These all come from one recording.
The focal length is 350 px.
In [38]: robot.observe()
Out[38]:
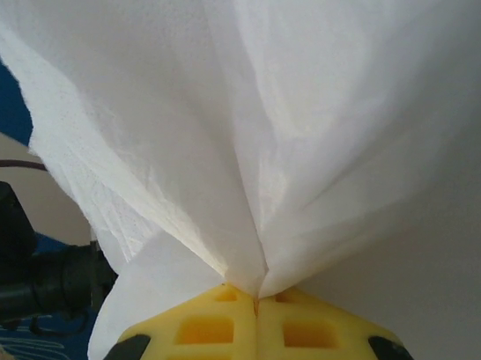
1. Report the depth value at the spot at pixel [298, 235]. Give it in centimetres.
9.0 cm.
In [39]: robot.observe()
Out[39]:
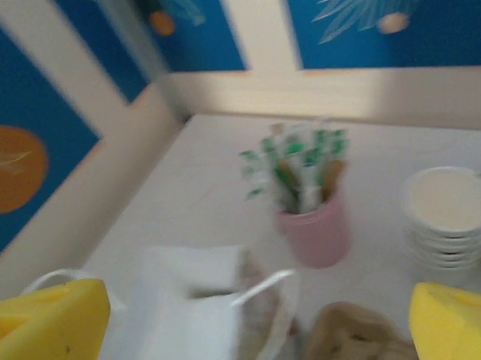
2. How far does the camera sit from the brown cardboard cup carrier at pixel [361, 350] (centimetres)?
43.5 cm.
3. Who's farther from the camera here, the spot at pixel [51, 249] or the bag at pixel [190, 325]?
The spot at pixel [51, 249].
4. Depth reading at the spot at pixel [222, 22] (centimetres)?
72.2 cm.
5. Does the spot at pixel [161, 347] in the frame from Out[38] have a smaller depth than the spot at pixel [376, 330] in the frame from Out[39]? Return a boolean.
True
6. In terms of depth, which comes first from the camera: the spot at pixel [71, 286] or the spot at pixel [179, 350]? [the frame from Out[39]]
The spot at pixel [71, 286].
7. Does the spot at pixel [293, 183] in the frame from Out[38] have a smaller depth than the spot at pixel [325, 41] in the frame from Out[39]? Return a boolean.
True
